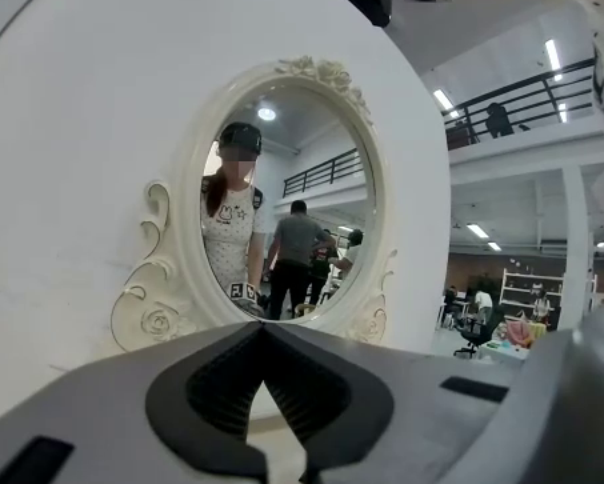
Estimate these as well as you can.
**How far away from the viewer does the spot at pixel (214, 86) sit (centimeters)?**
30.0 centimeters.

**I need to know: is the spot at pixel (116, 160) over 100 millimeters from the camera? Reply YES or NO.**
YES.

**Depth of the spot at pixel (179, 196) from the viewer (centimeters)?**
27.8 centimeters.

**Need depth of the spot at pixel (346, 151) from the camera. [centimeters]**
52.5 centimeters.

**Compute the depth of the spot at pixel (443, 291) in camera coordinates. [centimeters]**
94.5 centimeters.

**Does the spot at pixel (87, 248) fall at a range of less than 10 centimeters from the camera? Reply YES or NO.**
NO.

